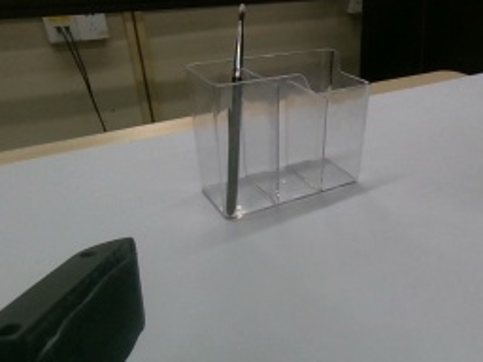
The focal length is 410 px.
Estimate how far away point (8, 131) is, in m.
1.268
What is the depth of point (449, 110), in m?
0.521
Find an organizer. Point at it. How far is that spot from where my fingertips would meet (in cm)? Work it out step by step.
Where the fingertips would meet: at (326, 253), depth: about 11.4 cm
Organizer: at (291, 110), depth: about 28.5 cm
Forward = object depth - fingertip depth = 28.5 - 11.4 = 17.1 cm
Right of the fingertips: about -1.0 cm
Down from the fingertips: about -8.8 cm
Straight-line distance = sqrt(forward^2 + right^2 + down^2) = sqrt(17.1^2 + (-1.0)^2 + (-8.8)^2) = 19.3 cm
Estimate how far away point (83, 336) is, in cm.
6.6
